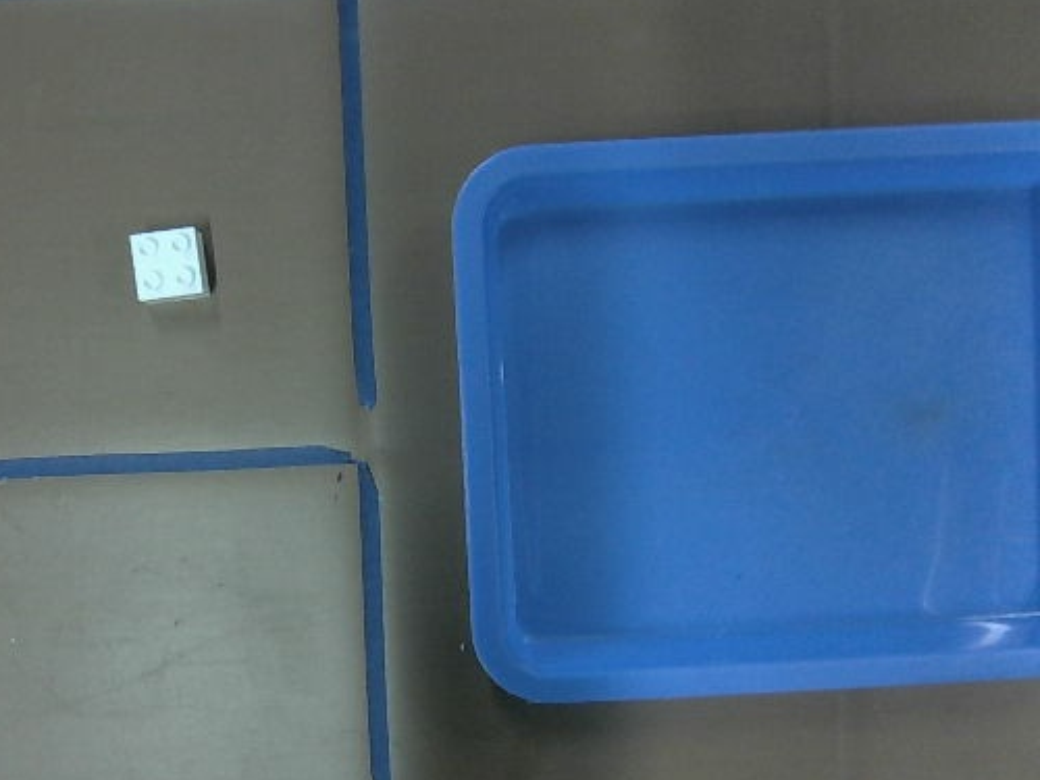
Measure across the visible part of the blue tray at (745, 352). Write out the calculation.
Real span ~ 26.2 cm
Edge pixels: (744, 135), (770, 690)
Span in pixels = sqrt((770 - 744)**2 + (690 - 135)**2) = 556 px
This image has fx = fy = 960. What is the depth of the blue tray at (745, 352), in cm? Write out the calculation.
Depth = focal length * real span / span in pixels = 960 * 26.2 / 556 = 45.2 cm
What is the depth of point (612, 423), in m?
0.487
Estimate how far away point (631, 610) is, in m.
0.493
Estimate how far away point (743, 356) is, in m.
0.484
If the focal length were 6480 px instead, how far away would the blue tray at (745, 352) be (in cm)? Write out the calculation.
Depth = focal length * real span / span in pixels = 6480 * 26.2 / 556 = 305.4 cm
